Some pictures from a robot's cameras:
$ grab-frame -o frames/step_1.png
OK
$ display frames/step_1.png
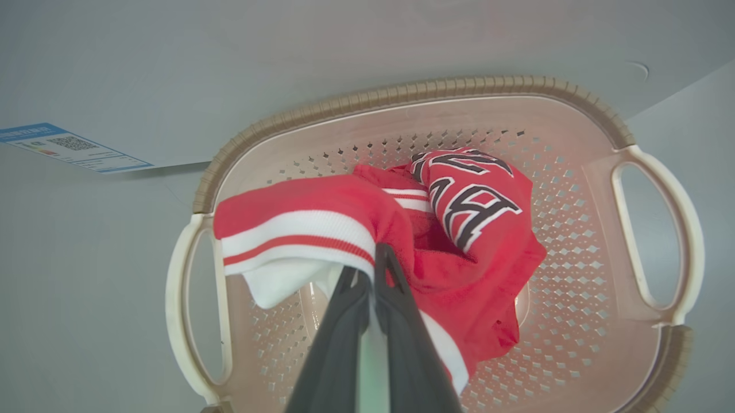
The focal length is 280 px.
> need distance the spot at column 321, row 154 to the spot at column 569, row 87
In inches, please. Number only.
5.8
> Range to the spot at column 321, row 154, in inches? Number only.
6.9
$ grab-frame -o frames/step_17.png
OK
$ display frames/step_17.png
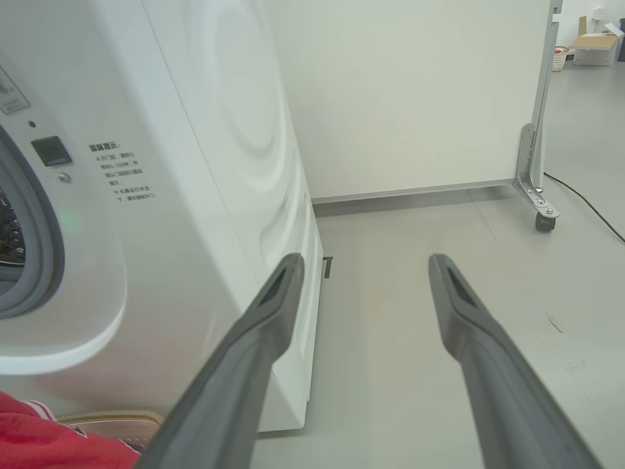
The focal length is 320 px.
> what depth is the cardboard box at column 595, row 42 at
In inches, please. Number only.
72.0
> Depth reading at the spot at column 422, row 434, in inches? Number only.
16.2
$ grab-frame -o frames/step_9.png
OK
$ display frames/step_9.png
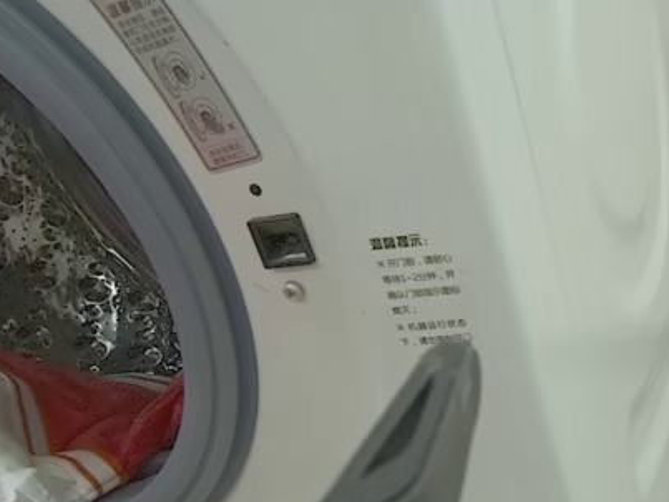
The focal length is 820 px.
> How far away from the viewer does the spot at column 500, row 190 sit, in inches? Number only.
10.2
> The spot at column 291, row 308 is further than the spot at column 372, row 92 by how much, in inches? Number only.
2.7
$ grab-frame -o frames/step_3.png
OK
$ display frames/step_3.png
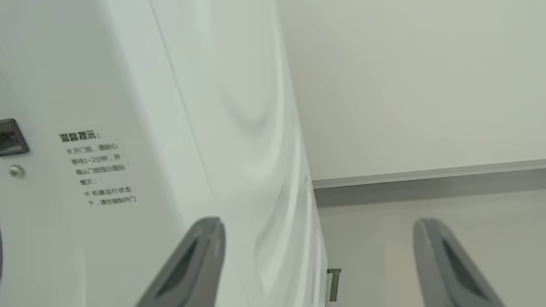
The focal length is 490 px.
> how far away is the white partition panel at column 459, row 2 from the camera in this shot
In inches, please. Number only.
28.1
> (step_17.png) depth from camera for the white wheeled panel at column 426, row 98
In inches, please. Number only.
27.4
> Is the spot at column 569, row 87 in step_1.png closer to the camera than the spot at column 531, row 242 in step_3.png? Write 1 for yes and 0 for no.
1
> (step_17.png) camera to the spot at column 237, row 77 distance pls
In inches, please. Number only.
13.5
